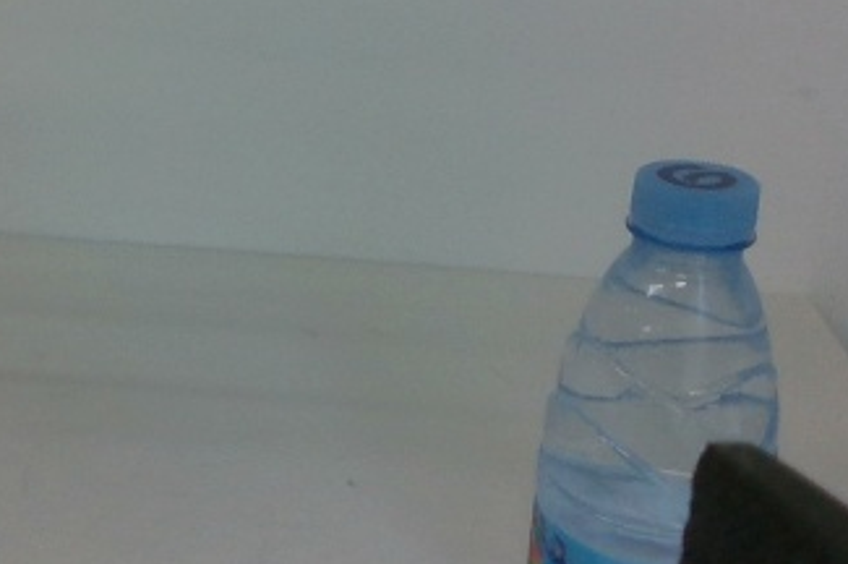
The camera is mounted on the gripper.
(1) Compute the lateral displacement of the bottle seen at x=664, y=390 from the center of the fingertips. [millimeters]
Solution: 94mm right.
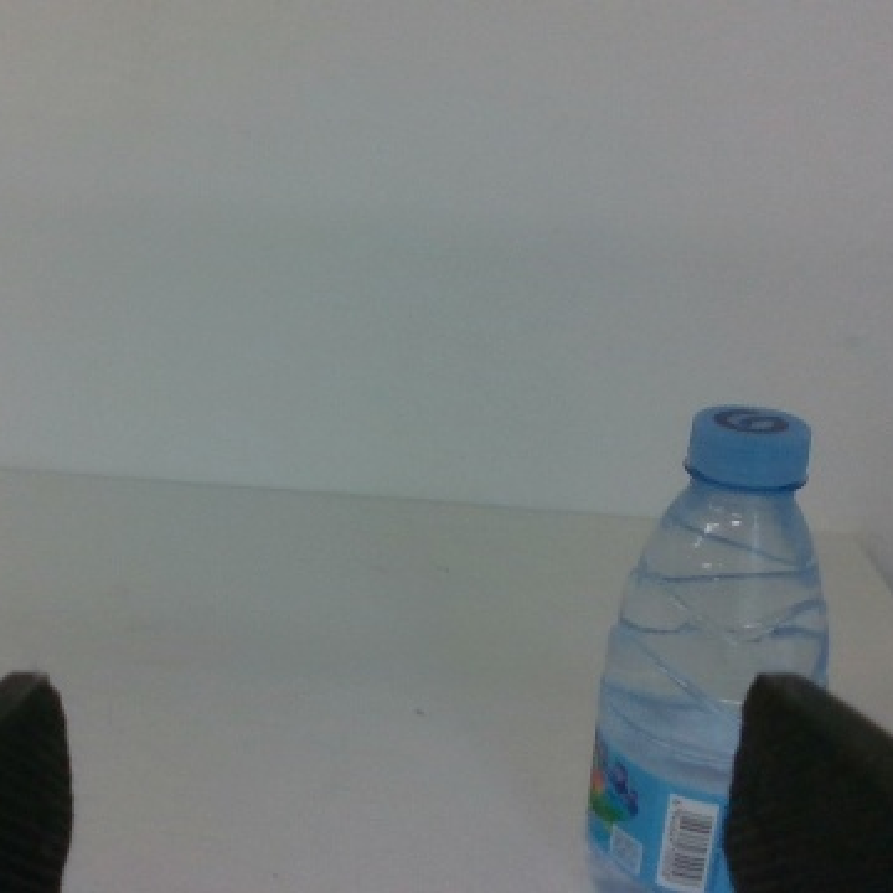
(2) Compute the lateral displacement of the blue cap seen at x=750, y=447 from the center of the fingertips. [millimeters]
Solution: 101mm right.
